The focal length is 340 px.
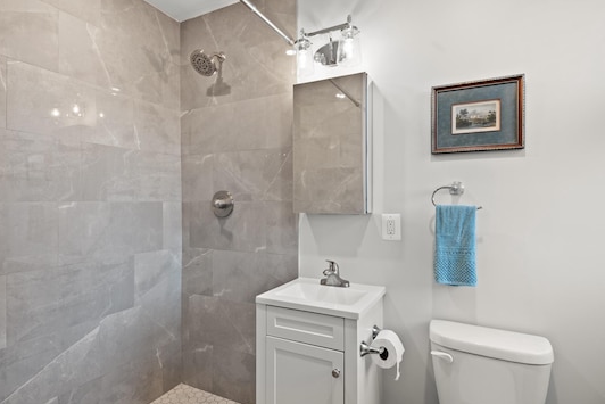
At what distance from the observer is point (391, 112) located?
1747 millimetres

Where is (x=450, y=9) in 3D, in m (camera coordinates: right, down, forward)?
(0.71, -0.92, 1.63)

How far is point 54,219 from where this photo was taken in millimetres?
1661

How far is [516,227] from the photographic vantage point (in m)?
1.51

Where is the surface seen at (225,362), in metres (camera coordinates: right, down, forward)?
(-0.51, 1.07, 2.22)

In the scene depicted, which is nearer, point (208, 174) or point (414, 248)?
point (414, 248)

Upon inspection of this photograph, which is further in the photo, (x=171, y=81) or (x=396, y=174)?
(x=171, y=81)

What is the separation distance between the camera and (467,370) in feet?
4.57

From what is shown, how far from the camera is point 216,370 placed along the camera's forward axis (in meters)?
2.25

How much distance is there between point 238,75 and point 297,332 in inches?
63.5

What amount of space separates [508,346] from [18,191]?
223cm

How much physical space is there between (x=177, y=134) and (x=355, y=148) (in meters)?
1.36

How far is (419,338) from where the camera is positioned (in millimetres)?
1686

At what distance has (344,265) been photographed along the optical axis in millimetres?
1864

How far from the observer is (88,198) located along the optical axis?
1.82 meters

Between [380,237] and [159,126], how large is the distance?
5.29 ft

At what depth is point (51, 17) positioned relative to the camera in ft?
5.42

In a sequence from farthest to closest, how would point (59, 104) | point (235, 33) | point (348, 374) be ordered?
point (235, 33) → point (59, 104) → point (348, 374)

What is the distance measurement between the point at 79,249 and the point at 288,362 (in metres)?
1.25

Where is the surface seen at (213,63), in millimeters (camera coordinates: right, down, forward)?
(-535, -828, 2004)

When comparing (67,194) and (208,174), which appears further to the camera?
(208,174)

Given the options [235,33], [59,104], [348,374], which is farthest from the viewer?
[235,33]

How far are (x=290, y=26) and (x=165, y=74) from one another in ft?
3.07
